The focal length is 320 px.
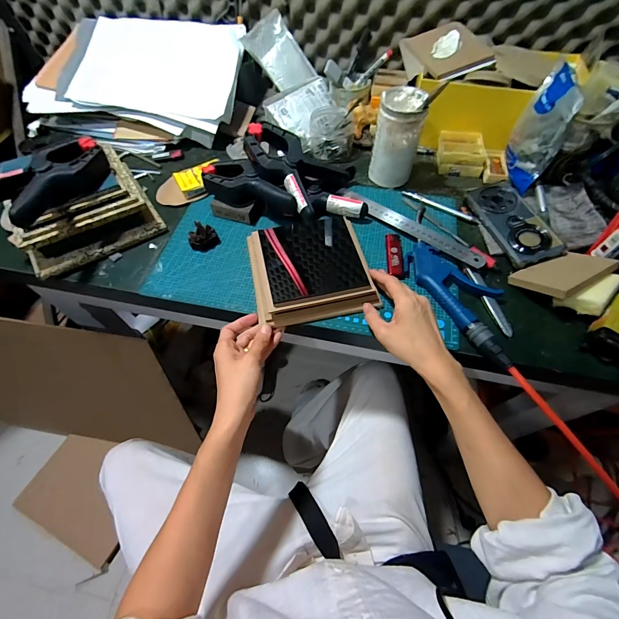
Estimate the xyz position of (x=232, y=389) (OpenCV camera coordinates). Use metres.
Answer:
(-0.087, 0.092, 0.360)

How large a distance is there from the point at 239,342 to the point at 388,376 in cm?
33.4

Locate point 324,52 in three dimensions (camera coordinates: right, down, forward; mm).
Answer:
(31, -532, 695)

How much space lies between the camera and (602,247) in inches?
17.72

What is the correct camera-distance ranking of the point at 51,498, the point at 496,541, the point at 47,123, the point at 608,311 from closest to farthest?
the point at 496,541 → the point at 608,311 → the point at 47,123 → the point at 51,498

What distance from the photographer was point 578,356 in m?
0.410

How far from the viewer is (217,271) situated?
488mm

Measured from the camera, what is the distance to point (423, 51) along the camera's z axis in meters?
0.594

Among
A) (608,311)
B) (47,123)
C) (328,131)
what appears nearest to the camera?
(608,311)

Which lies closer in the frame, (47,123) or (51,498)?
(47,123)

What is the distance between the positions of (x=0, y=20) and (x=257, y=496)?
114.3 centimetres

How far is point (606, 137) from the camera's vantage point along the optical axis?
50.9cm

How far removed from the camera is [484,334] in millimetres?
404

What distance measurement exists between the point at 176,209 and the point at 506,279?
54.8cm

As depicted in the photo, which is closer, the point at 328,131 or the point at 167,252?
the point at 167,252

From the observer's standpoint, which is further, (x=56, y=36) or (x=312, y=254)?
(x=312, y=254)

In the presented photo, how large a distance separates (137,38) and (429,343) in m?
0.812

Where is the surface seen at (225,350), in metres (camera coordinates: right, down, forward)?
(-0.102, 0.051, 0.391)

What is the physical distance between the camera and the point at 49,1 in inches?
28.82

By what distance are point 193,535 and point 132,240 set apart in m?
0.420

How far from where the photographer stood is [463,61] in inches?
21.82

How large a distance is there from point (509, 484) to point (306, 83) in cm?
73.9

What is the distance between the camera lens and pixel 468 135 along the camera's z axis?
610 mm
